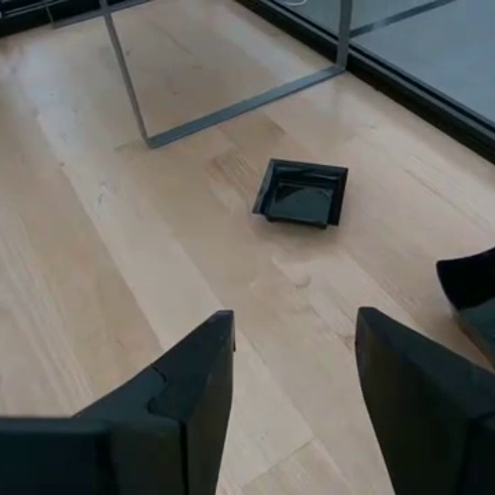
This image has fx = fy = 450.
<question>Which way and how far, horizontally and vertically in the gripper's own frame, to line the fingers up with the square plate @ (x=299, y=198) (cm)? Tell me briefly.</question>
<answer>Shift 3 cm right and 3 cm down.</answer>
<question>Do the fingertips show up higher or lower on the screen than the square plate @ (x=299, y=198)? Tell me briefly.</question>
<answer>In the camera image, the fingertips appear lower than the square plate @ (x=299, y=198).</answer>
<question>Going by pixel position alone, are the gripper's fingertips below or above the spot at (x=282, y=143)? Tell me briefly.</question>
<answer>In the image, the gripper's fingertips are below the spot at (x=282, y=143).</answer>
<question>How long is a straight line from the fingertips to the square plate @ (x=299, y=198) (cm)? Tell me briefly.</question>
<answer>I'd put it at 24 cm.</answer>
